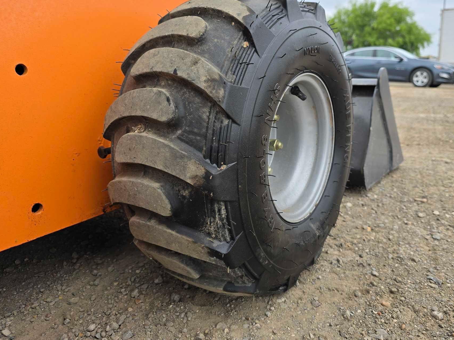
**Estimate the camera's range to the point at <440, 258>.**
99.5 centimetres.

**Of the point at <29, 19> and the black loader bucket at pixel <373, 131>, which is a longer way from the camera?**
The black loader bucket at pixel <373, 131>.

